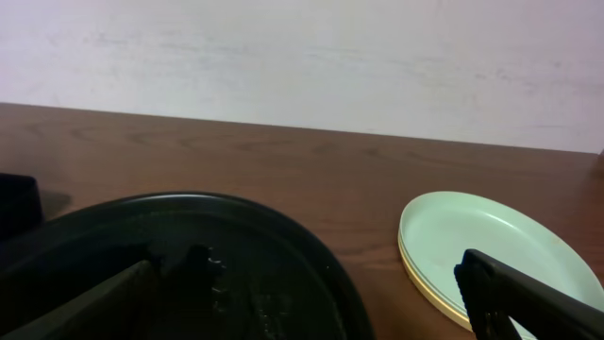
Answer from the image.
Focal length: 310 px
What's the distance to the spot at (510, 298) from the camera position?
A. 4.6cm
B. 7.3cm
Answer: B.
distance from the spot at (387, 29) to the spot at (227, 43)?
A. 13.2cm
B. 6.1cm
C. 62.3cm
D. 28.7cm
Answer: D.
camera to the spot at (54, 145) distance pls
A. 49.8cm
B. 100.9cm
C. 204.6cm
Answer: A.
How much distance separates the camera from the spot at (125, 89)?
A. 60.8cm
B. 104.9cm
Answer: A.
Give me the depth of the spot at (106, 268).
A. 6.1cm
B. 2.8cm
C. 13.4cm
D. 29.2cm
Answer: D.
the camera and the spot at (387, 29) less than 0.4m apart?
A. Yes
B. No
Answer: B.
